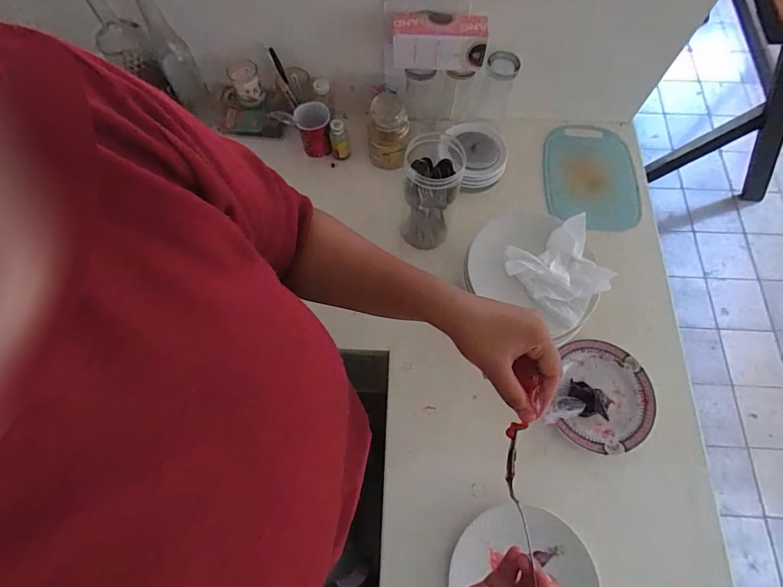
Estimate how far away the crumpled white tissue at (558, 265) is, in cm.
61.4
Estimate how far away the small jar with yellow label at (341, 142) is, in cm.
77.8
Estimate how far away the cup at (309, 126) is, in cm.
78.7
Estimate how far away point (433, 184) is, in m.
0.624
